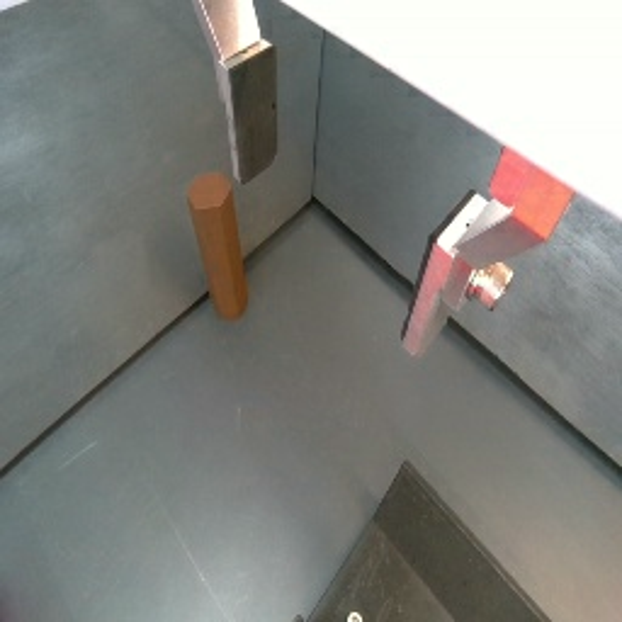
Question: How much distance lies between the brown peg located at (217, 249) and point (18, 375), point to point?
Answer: 164 millimeters

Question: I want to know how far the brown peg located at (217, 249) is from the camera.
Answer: 291 millimeters

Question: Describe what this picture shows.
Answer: A gripper's two jaws are seen over a grey, walled work surface with a brown hexagonal peg near one wall and a dark tray-like object at the bottom edge.

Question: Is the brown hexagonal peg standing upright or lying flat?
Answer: Standing upright

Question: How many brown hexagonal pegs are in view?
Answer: One

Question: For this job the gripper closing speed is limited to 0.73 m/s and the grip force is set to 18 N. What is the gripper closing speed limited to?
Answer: The gripper closing speed is limited to 0.73 m/s.

